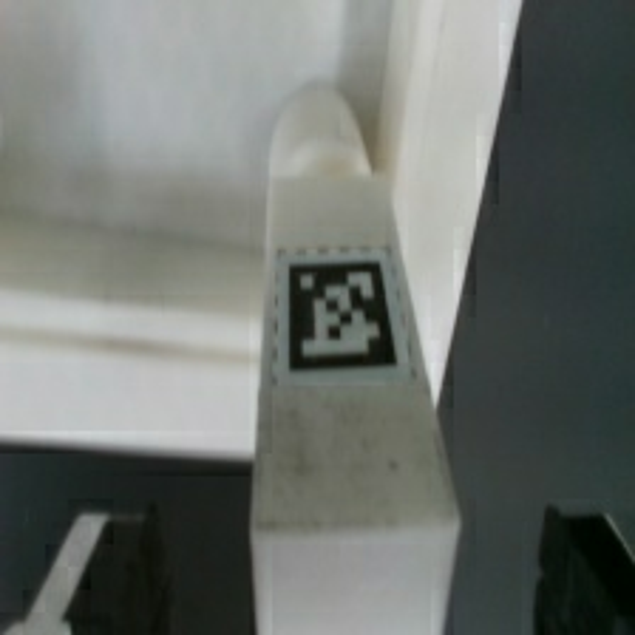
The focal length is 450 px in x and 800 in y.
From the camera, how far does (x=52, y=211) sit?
0.15 m

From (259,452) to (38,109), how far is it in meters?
0.11

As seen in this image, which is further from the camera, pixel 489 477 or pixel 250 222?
pixel 489 477

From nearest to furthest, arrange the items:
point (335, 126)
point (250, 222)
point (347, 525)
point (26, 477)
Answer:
point (347, 525), point (335, 126), point (250, 222), point (26, 477)

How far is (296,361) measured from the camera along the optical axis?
0.08 meters

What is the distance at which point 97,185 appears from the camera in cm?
14.7

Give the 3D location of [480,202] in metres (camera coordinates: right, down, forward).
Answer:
(0.059, -0.023, 0.167)

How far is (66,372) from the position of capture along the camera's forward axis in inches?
5.35

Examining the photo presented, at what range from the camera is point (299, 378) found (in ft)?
0.26

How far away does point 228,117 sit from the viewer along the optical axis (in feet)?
0.47

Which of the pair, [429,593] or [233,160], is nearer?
[429,593]

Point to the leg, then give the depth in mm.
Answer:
(341, 369), 81 mm

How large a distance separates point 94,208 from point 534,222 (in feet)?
0.52

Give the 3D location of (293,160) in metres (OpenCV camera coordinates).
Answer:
(-0.008, -0.024, 0.124)

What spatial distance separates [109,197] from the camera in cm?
14.8

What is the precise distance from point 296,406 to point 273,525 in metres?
0.01

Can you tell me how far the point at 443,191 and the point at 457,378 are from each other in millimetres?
71

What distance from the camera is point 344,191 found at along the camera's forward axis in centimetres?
11.2
